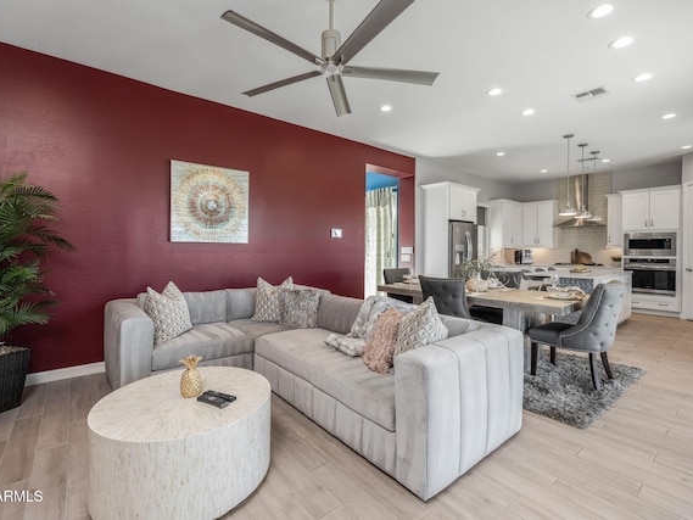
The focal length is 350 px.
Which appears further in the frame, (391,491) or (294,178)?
(294,178)

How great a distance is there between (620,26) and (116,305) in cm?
452

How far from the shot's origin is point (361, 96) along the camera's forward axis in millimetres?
3767

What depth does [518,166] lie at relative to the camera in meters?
6.92

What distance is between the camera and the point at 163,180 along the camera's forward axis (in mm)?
3669

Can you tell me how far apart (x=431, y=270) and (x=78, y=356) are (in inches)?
203

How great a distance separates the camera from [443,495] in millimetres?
1714

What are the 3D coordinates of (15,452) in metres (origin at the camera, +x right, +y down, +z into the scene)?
(-1.95, 1.13, 2.03)

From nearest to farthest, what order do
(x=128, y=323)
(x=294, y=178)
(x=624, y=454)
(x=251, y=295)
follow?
(x=624, y=454) → (x=128, y=323) → (x=251, y=295) → (x=294, y=178)

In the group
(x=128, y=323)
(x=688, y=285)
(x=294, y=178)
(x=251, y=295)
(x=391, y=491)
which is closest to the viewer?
(x=391, y=491)

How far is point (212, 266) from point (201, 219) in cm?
54

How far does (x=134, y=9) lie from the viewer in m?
2.41

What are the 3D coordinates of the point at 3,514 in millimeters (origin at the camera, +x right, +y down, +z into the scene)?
(-1553, 1151, 1559)

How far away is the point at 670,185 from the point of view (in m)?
6.43

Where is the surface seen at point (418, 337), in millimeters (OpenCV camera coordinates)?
(416, 452, 2014)

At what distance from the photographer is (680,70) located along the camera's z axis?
3174 millimetres

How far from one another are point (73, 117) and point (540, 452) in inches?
179

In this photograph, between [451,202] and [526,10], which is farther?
[451,202]

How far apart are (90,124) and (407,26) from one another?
9.76 ft

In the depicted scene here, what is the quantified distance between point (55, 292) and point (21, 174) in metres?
1.06

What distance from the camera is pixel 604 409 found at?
2622 millimetres

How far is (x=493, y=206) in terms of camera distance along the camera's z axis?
804cm

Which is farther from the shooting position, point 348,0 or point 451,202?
point 451,202
